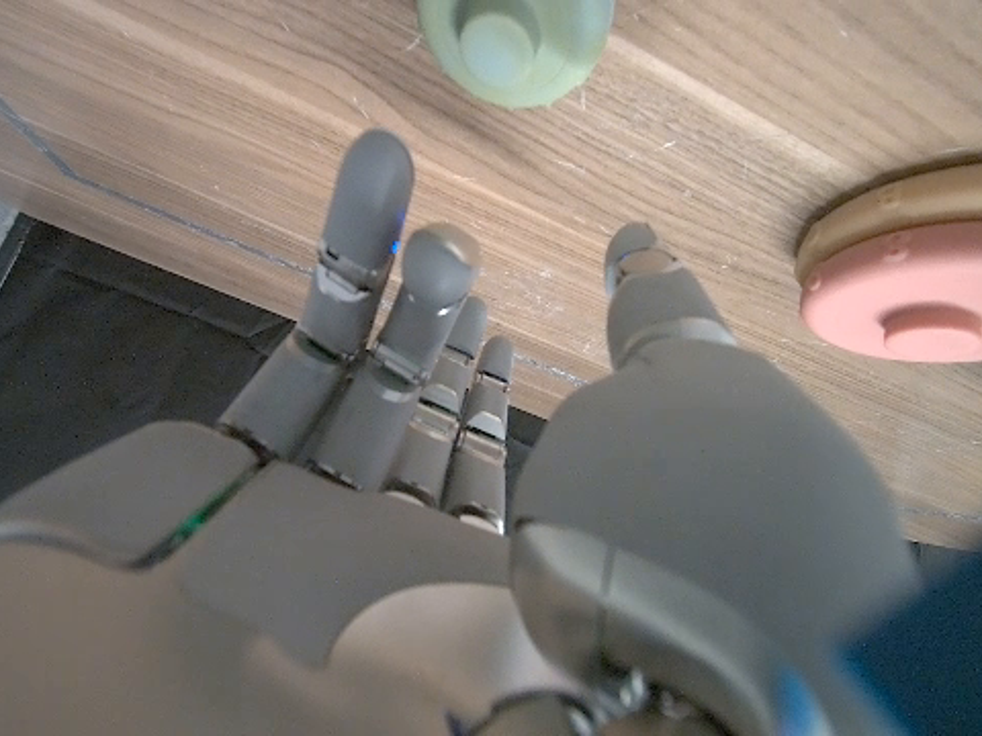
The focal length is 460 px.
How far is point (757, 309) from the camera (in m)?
0.276
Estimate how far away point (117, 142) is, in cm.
34.8
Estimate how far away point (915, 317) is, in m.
0.175
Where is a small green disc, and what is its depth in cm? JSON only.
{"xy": [514, 43], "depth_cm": 14.1}
